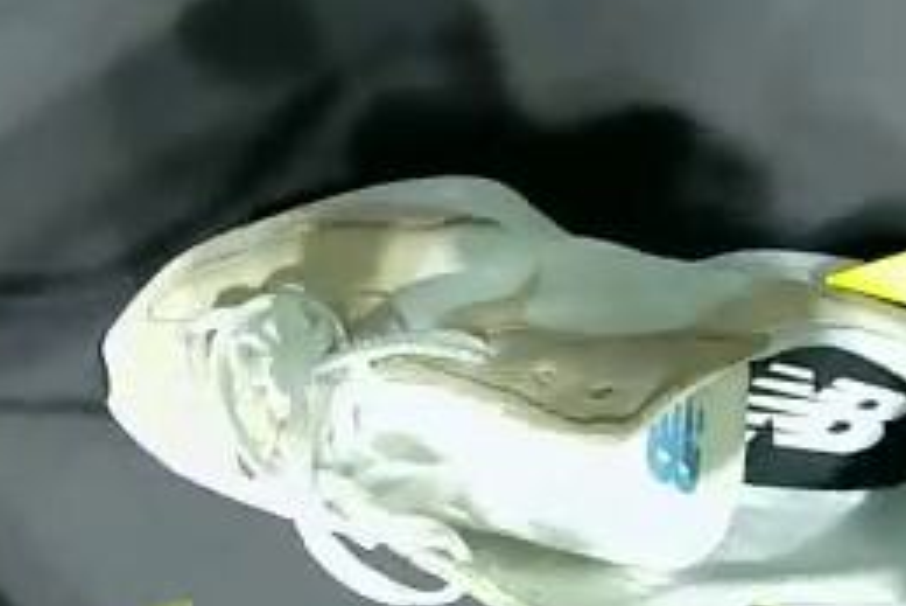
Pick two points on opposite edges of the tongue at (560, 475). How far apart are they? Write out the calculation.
Real span ≈ 9.5 cm
Opposite edges: (370, 487), (743, 465)
Span in the image = √((743 - 370)² + (487 - 465)²) = 374 px
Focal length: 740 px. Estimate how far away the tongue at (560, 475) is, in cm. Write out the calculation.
Depth = focal length · real span / span in the image = 740 · 9.5 / 374 = 18.8 cm
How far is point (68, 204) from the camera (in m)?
0.272
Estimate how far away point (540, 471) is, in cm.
18.3
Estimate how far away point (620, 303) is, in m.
0.174
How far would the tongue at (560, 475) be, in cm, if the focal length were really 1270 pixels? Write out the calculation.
Depth = focal length · real span / span in the image = 1270 · 9.5 / 374 = 32.3 cm
